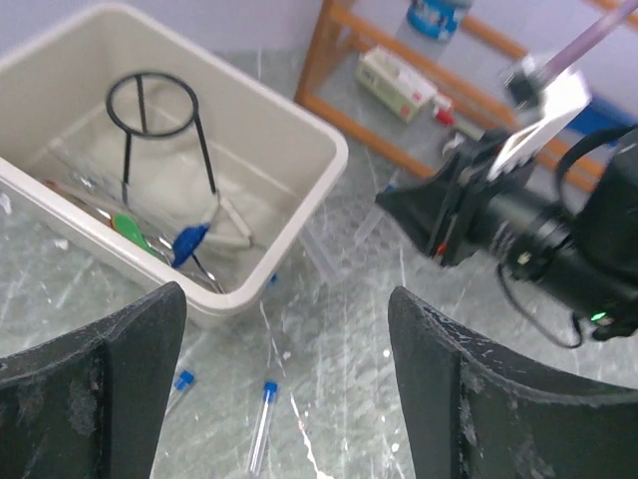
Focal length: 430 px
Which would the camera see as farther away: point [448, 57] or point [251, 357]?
Point [448, 57].
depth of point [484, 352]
~3.5 in.
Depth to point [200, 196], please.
~19.8 in.
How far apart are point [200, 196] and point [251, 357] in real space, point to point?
~7.8 in.
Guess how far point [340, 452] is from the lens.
~16.4 in.
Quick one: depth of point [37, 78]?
~14.9 in.
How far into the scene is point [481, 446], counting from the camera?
~2.8 in.
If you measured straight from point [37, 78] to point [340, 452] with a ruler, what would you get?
~17.7 in.
